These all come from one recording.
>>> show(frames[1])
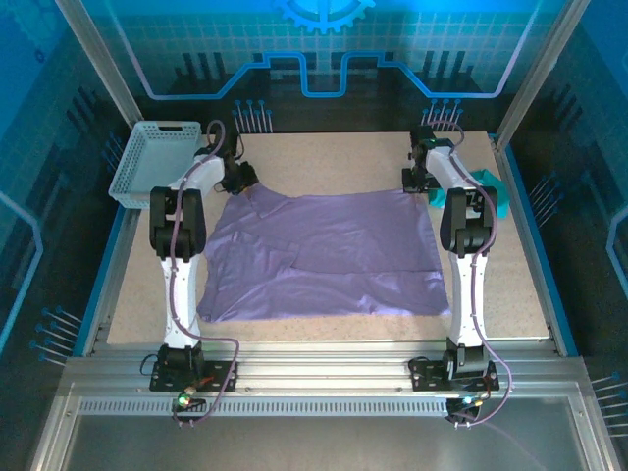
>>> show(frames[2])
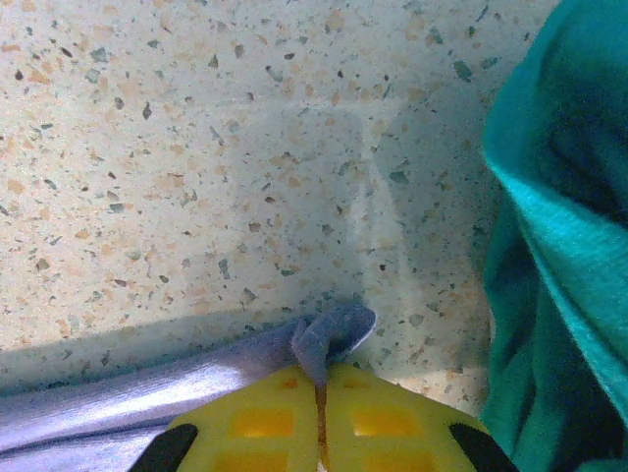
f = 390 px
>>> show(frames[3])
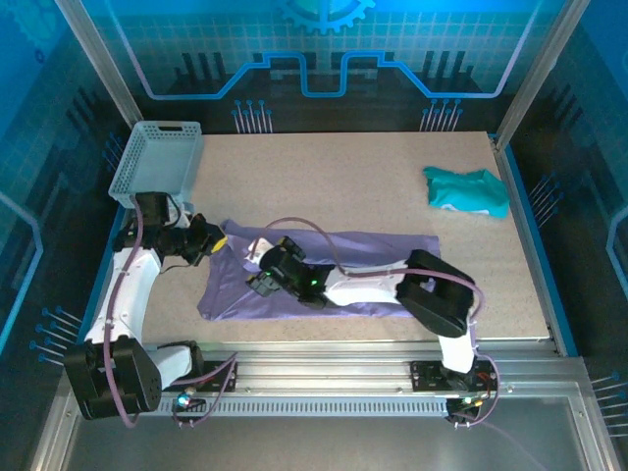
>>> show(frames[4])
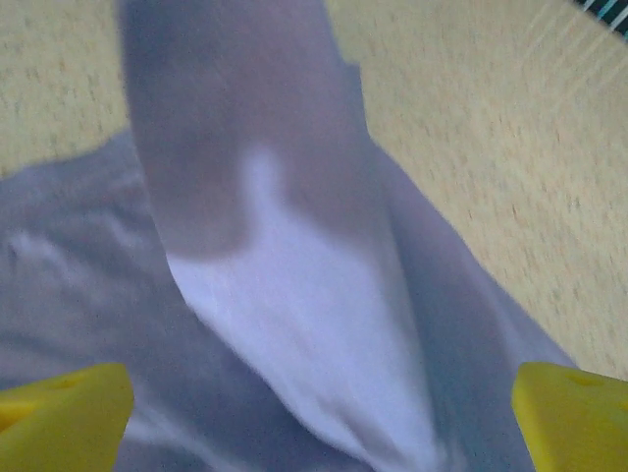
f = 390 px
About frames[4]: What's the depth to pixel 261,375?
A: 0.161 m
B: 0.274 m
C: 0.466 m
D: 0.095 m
A
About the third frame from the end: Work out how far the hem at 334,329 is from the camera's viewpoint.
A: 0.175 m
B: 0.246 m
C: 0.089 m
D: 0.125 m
C
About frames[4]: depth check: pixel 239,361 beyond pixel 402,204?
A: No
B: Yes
A
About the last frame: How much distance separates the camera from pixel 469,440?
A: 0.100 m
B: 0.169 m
B
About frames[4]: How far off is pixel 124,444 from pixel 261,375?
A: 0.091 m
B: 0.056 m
B
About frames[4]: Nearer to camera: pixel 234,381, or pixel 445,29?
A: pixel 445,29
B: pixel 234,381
B
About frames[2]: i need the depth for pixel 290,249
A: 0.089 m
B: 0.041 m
A
